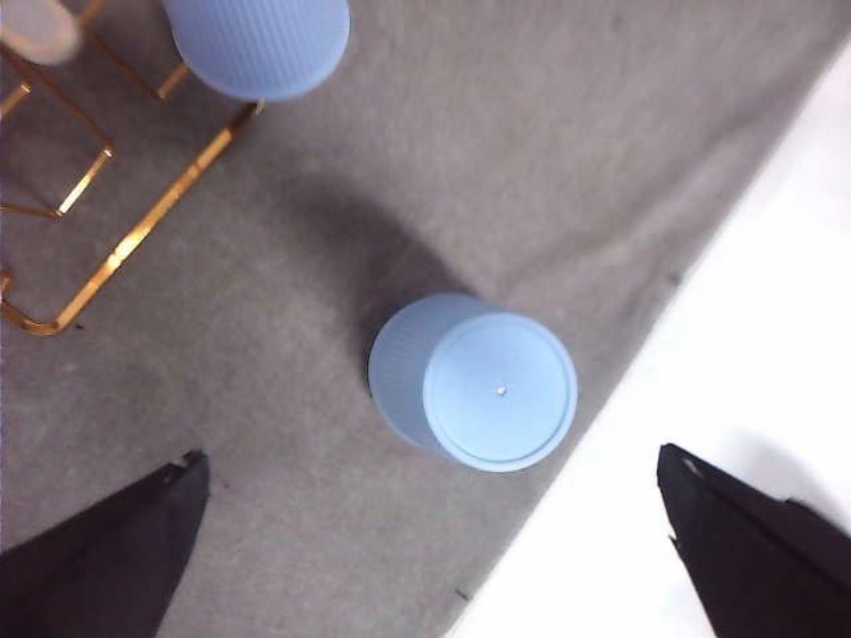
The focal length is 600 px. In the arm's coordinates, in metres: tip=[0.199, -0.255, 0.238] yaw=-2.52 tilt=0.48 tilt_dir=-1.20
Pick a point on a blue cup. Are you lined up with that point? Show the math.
Blue cup: at (474, 384)
Spot straight below the gripper: (390, 416)
Gap right in the picture ~ 0.024 m
Gap up in the picture ~ 0.016 m
Picture right, in the arm's axes = (cos(yaw), sin(yaw)) = (cos(-2.52), sin(-2.52)) = (-0.813, -0.582)
Picture up, in the arm's axes = (-sin(yaw), cos(yaw)) = (0.582, -0.813)
Move = gap right * picture right + gap up * picture up = 0.024 * (-0.813, -0.582) + 0.016 * (0.582, -0.813) = (-0.010, -0.027) m
Target = tip + move = (0.199, -0.255) + (-0.010, -0.027) = (0.189, -0.282) m
Distance to move = sqrt((-0.010)**2 + (-0.027)**2) = 0.029 m
Lined up (within 0.02 m)? 0.029 >= 0.02, so no
